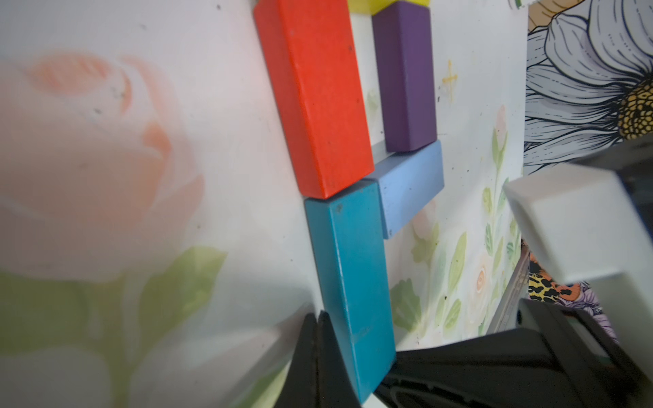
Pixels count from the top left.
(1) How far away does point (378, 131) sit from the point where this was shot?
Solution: About 117 millimeters from the camera.
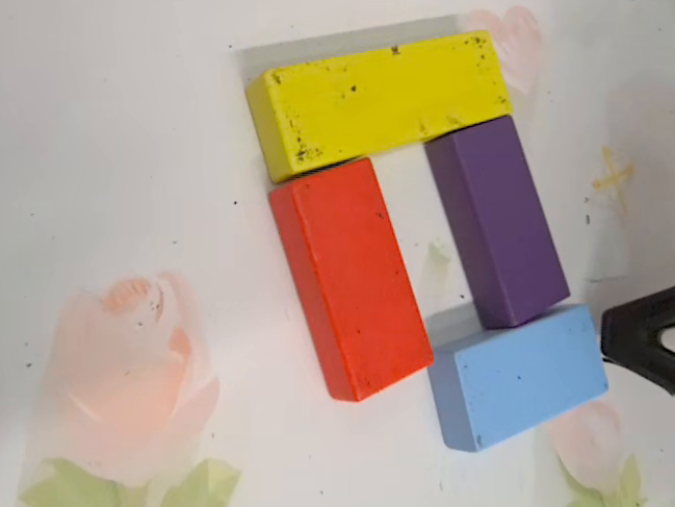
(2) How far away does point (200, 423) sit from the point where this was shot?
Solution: About 188 millimeters from the camera.
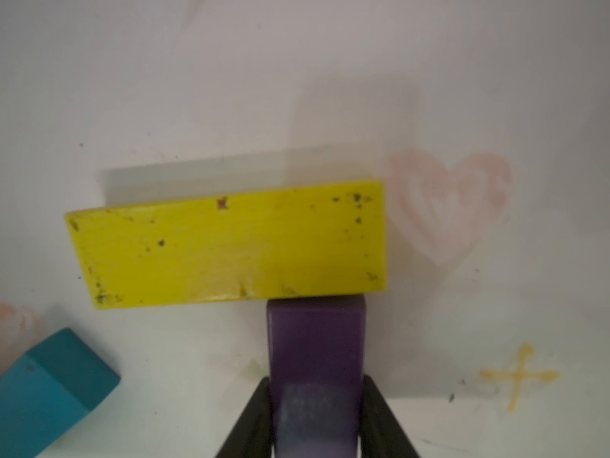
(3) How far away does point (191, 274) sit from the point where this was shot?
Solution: About 77 millimeters from the camera.
